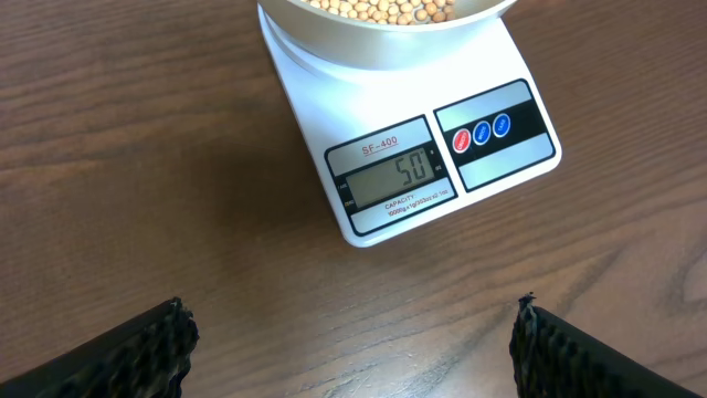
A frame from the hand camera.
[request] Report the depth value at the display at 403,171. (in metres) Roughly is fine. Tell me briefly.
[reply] The camera is separated from the display at 403,171 by 0.22 metres.
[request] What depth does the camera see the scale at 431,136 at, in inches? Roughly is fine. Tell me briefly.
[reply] The depth of the scale at 431,136 is 9 inches.
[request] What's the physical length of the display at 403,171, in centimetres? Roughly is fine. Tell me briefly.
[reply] Physically, the display at 403,171 is about 5 centimetres in length.
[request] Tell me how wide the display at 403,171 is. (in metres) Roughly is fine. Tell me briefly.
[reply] The width across the display at 403,171 works out to 0.02 metres.
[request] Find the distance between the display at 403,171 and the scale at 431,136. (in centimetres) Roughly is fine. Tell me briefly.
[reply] The Euclidean distance from the display at 403,171 to the scale at 431,136 measures 3 centimetres.
